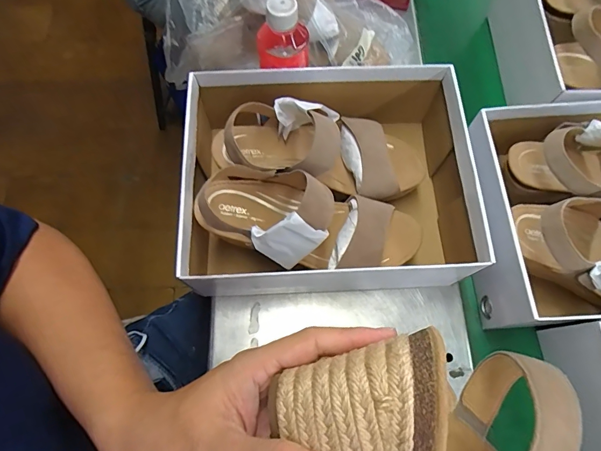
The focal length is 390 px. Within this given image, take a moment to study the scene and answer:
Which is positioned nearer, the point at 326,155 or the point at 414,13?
the point at 326,155

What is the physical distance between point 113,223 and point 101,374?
119.0 centimetres

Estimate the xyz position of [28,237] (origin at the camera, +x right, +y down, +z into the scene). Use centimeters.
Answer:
(-20.2, 0.9, 29.0)

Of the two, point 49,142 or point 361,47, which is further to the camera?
point 49,142

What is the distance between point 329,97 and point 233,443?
0.404m

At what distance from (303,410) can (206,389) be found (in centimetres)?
5.3

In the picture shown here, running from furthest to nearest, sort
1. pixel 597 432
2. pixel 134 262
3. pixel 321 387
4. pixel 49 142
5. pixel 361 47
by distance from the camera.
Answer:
pixel 49 142 > pixel 134 262 > pixel 361 47 > pixel 597 432 > pixel 321 387

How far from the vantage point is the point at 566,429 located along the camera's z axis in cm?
15.3

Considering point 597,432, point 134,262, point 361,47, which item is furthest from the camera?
point 134,262

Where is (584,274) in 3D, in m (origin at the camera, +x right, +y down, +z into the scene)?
(0.286, 0.050, 0.393)

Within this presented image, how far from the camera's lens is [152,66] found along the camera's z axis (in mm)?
1168

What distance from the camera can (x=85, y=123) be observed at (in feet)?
5.100

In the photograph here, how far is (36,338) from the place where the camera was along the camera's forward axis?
0.244 m

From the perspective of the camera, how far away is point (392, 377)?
6.57 inches

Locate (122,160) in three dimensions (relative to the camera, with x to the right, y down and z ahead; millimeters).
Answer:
(-593, -217, 1304)

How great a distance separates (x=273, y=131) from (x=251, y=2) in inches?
5.91

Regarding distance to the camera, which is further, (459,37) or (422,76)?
(459,37)

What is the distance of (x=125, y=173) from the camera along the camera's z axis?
51.50 inches

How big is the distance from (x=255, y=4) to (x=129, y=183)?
39.85 inches

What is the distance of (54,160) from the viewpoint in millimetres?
1396

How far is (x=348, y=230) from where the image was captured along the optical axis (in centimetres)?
42.2

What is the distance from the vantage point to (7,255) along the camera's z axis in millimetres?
262

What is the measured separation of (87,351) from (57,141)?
5.248ft
